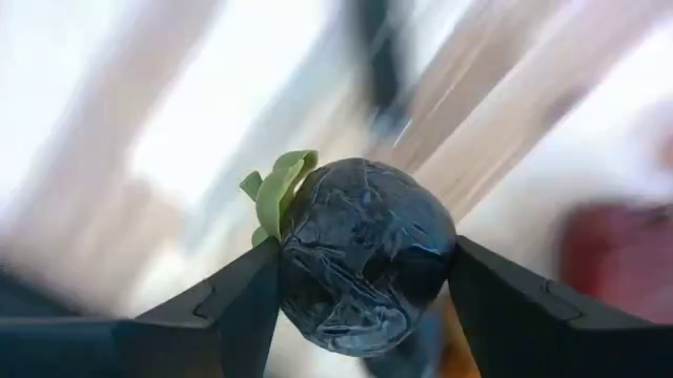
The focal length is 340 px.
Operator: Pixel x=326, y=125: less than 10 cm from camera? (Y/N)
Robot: N
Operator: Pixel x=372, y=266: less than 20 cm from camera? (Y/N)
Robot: Y
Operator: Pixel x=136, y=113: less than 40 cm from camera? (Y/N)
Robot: Y
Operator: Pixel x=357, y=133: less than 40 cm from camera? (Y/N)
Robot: Y
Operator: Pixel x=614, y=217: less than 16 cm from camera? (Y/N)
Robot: N
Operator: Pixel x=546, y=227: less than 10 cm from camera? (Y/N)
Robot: N
